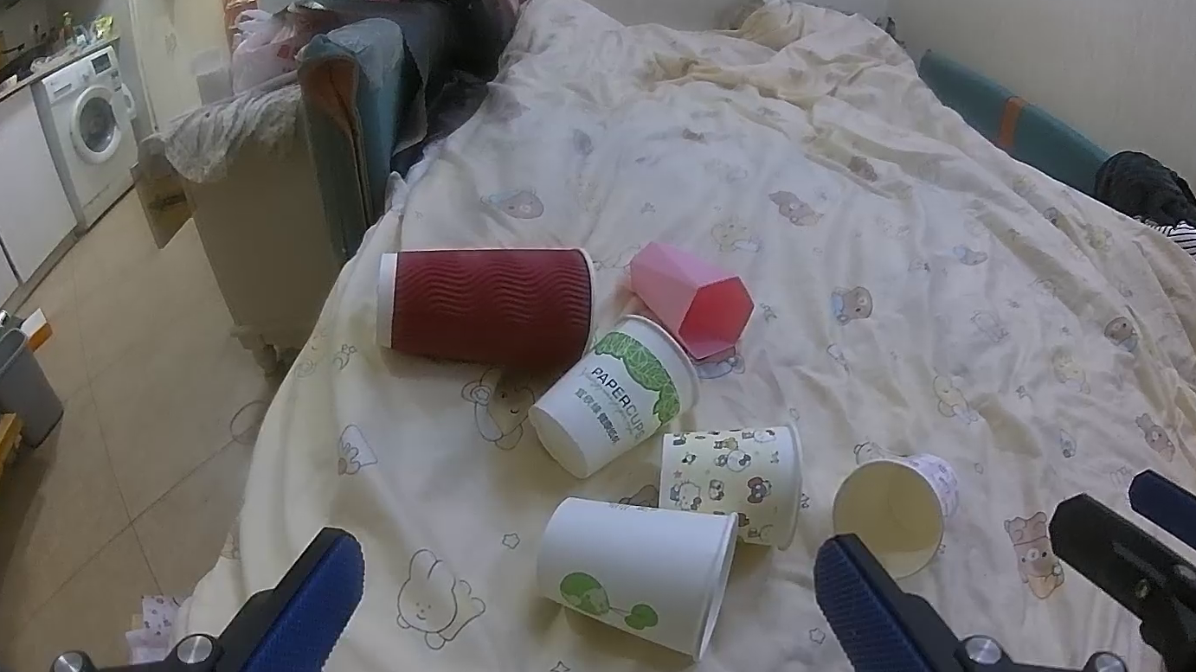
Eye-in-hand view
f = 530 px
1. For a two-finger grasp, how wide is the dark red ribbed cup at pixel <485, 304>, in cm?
About 7 cm across.
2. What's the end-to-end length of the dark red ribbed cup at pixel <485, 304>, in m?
Maybe 0.12 m.
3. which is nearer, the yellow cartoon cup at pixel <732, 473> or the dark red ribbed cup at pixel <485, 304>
The yellow cartoon cup, it seems.
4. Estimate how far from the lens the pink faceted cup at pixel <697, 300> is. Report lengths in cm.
About 36 cm from the camera.
